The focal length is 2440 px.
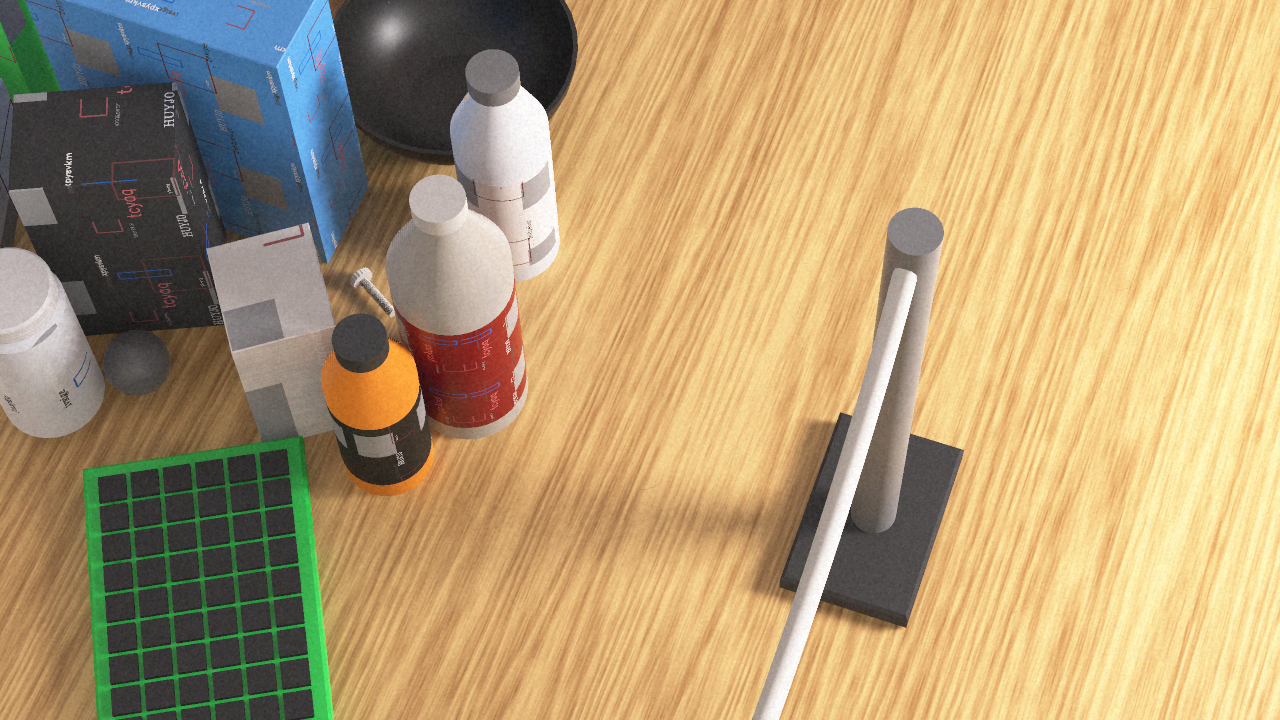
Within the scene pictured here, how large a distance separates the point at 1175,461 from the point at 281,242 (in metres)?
0.537

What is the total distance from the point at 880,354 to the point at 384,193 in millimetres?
480

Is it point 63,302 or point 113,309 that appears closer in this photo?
point 63,302

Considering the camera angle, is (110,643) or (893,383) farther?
(110,643)

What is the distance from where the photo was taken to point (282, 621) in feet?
4.532

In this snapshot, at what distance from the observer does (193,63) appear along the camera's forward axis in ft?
4.464

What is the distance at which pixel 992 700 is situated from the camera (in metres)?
1.368

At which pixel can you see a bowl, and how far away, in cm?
(431, 57), 158.1 cm

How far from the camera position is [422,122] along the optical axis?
155.8cm

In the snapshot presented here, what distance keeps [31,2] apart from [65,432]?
0.842 ft

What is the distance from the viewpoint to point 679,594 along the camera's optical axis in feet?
4.602

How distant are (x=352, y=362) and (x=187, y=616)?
18.9 centimetres

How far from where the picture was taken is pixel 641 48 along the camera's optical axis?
1587 millimetres

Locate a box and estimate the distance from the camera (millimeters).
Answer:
(118,205), 1367 millimeters

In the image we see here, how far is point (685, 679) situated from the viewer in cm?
137.8

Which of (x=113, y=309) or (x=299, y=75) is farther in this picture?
(x=113, y=309)

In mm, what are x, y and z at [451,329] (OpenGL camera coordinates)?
(-103, 17, -1336)

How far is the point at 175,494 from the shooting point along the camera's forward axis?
56.07 inches

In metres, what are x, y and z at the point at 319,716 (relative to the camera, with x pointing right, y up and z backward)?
(-0.178, -0.198, -1.357)
